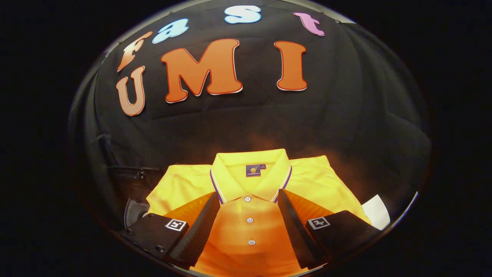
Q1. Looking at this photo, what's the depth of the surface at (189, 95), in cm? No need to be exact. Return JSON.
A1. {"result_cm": 48}

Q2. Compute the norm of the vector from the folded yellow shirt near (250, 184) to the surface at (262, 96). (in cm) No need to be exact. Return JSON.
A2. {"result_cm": 46}

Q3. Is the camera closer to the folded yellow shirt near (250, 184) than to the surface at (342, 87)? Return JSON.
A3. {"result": true}

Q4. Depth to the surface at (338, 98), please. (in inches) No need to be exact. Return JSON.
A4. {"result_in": 22}

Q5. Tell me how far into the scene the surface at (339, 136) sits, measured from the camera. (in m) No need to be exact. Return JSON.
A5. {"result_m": 0.68}

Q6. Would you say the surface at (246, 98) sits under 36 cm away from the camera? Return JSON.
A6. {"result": false}

